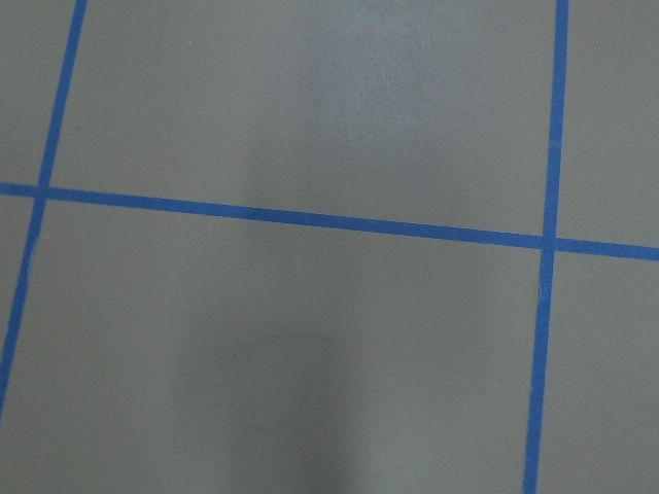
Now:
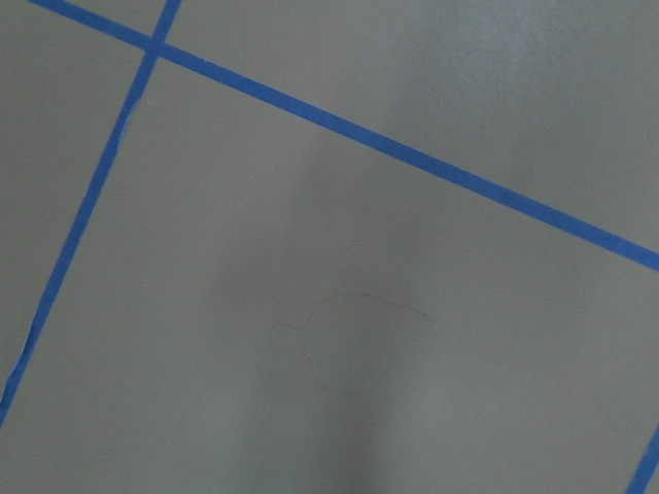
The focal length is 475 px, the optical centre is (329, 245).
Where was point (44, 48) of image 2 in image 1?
out of view
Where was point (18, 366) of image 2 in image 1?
out of view
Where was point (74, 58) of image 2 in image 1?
out of view
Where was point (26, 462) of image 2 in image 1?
out of view
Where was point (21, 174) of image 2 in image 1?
out of view
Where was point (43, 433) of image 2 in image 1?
out of view
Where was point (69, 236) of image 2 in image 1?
out of view
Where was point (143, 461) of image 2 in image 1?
out of view
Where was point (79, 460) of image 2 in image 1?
out of view
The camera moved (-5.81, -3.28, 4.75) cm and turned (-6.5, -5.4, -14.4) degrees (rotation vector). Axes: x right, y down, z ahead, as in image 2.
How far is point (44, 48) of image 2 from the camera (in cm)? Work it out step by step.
In image 1: out of view, so can't triangulate
Estimated depth ≈ 33.6 cm
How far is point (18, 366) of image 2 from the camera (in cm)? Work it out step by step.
In image 1: out of view, so can't triangulate
Estimated depth ≈ 33.9 cm
